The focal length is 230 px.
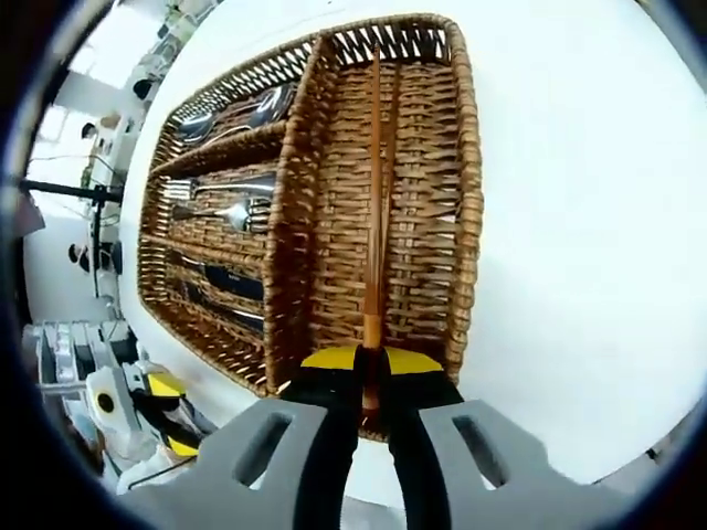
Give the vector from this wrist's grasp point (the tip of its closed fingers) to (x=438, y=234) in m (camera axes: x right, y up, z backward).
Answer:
(0.029, 0.062, -0.002)

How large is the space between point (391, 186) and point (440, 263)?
0.054m

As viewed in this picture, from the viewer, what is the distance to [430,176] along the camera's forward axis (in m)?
0.133

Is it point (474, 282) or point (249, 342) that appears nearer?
point (474, 282)

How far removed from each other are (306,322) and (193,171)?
0.697 ft

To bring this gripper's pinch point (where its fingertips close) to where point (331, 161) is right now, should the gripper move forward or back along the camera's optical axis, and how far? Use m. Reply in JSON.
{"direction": "forward", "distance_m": 0.022}

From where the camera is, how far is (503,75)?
121 mm

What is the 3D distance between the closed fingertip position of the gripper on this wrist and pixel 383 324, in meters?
0.013

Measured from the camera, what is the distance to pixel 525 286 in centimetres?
11.7

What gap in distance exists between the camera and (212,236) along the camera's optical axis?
0.628 feet

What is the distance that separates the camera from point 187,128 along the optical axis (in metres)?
0.197

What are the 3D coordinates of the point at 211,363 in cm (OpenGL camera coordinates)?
(-11.5, -8.7, -12.9)

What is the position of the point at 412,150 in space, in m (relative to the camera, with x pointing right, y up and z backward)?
(0.028, 0.060, -0.135)

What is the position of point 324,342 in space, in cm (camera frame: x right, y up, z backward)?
(-2.9, -6.6, -15.0)

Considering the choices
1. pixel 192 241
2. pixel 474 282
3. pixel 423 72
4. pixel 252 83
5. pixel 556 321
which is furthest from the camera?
pixel 192 241

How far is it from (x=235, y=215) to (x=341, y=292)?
0.114 metres

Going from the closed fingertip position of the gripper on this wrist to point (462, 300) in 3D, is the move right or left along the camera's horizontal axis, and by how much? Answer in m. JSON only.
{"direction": "right", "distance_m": 0.024}

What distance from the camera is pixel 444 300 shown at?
12.8 centimetres

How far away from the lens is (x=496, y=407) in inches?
4.57

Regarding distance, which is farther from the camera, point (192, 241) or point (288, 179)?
point (192, 241)

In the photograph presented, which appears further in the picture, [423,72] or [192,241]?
[192,241]

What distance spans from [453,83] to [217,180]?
0.225m

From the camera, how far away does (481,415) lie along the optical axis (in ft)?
0.172

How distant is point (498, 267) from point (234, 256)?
15.8 centimetres

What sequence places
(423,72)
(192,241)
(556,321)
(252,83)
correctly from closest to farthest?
(556,321), (423,72), (252,83), (192,241)

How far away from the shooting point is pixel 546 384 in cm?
10.5
